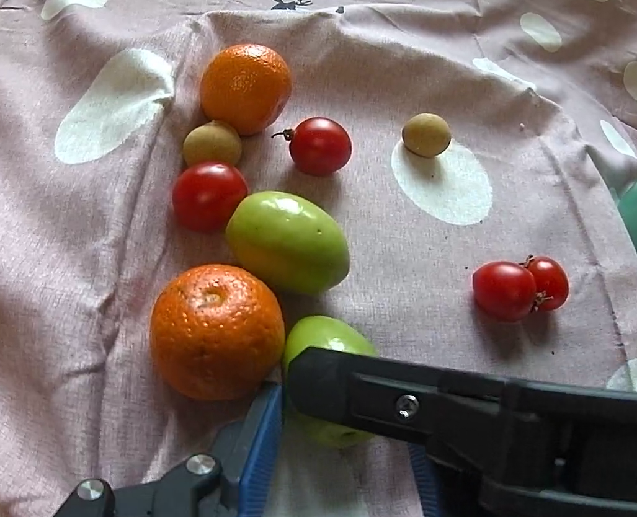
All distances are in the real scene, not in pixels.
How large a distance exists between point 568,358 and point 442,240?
93 mm

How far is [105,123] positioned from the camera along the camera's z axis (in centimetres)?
14.6

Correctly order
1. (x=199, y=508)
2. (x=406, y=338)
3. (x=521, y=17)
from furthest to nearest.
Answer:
1. (x=521, y=17)
2. (x=406, y=338)
3. (x=199, y=508)

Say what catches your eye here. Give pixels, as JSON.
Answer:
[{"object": "pink spotted cloth", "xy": [7, 265]}]

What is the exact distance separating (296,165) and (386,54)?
0.11 m

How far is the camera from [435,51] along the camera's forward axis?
230mm

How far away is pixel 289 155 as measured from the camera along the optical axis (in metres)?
0.19

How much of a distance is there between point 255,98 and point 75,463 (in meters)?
0.16

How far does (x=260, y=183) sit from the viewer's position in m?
0.17

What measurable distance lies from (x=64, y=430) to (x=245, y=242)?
84 millimetres

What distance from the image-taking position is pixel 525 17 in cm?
37.4

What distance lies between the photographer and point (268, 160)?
0.18m

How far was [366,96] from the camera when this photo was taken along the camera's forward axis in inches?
8.58

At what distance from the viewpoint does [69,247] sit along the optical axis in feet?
0.36

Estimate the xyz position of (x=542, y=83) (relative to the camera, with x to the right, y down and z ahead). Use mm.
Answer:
(237, -200, 333)

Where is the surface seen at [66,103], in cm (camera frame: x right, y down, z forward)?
(-13.7, -8.7, 16.0)

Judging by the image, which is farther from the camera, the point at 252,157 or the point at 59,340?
the point at 252,157

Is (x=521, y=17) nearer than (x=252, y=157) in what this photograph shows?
No
